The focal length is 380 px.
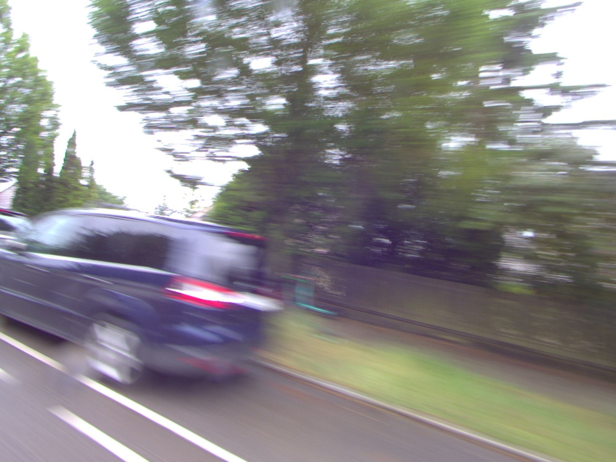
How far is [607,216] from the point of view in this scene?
22.1 ft

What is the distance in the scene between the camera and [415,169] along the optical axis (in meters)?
8.32

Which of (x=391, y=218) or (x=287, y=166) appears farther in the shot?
(x=391, y=218)

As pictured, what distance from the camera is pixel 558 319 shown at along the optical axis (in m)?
7.43

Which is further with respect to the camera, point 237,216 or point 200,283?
point 237,216

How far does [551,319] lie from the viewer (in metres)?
7.49

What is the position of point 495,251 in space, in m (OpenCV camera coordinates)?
(3.95, 0.43, 8.12)

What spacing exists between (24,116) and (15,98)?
60cm

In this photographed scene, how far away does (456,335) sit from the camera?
827cm

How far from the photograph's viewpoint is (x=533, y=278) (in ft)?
28.5

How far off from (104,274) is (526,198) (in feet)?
21.5

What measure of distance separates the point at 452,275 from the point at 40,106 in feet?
48.9

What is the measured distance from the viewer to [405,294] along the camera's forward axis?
29.4 ft

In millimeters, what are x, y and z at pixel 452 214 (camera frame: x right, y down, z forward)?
(3295, -364, 8782)

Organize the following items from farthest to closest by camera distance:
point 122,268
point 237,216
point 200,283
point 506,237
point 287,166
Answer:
point 237,216 → point 506,237 → point 287,166 → point 122,268 → point 200,283

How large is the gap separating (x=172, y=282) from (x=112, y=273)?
742mm

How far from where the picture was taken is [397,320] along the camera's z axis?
8915 mm

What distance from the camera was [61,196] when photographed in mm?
15803

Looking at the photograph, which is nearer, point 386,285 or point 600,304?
point 600,304

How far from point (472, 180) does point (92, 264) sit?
7.42 metres

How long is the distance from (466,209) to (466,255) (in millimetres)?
1525

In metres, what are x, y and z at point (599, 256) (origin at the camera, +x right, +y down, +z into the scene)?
(5.43, 0.45, 7.21)

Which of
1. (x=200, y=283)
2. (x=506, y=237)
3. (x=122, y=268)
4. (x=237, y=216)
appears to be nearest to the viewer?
(x=200, y=283)
